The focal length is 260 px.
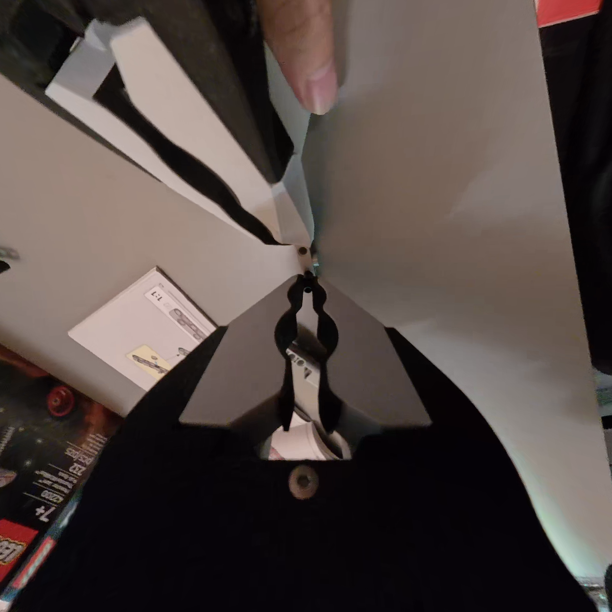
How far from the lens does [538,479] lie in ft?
0.897

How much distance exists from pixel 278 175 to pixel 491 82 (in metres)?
0.104

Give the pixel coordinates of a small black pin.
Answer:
(308, 288)

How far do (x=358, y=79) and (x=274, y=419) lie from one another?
13.6 centimetres

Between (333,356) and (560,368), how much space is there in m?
0.203

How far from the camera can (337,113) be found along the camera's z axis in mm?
116

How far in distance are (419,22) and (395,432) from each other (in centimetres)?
14.5

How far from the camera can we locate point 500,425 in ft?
0.752

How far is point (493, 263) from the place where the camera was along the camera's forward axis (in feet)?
0.483

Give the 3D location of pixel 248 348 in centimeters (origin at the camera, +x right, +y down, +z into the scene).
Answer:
(-1.9, 1.4, 8.7)

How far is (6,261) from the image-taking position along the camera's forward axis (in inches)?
7.31

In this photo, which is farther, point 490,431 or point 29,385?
point 29,385

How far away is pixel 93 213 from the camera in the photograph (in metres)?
0.157

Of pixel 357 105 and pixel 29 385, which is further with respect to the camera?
pixel 29 385

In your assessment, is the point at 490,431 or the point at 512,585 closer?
the point at 512,585

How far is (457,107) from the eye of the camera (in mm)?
110

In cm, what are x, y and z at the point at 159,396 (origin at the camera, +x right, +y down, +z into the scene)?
(-4.0, 2.5, 7.1)

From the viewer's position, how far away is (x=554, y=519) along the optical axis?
12.65 inches
